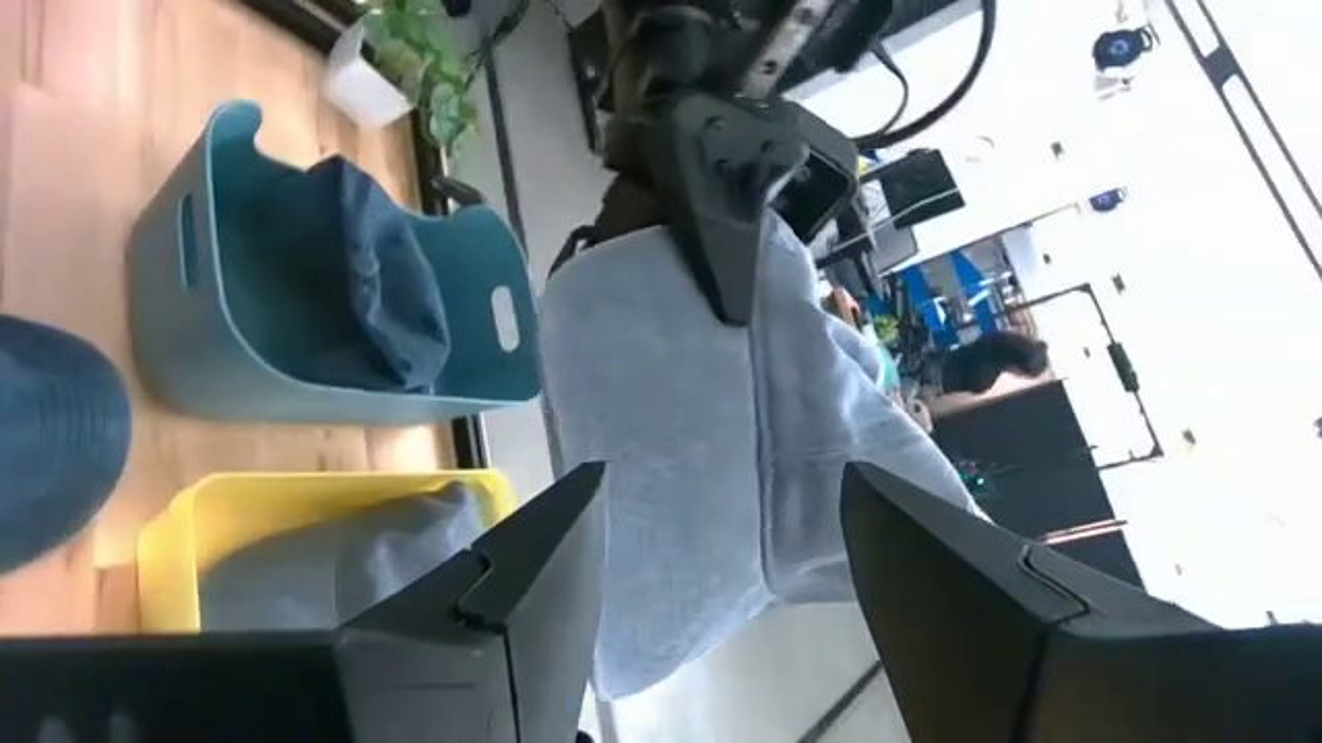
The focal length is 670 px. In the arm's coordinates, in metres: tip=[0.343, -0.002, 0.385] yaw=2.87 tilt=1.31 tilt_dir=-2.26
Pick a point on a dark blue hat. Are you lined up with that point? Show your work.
Dark blue hat: pixel (383, 279)
Going straight down, the gripper lands: left of the picture
Offset right in the picture ≈ 0.056 m
Offset up in the picture ≈ 0.284 m
Picture right, in the arm's axes = (cos(yaw), sin(yaw)) = (cos(2.87), sin(2.87)) = (-0.963, 0.268)
Picture up, in the arm's axes = (-sin(yaw), cos(yaw)) = (-0.268, -0.963)
Move = offset right × picture right + offset up × picture up = 0.056 × (-0.963, 0.268) + 0.284 × (-0.268, -0.963) = (-0.130, -0.258) m
New position = tip + move = (0.343, -0.002) + (-0.130, -0.258) = (0.213, -0.260) m
Distance to move = √((-0.130)² + (-0.258)²) = 0.289 m
Lined up (within 0.02 m)? 0.289 ≥ 0.02, so no
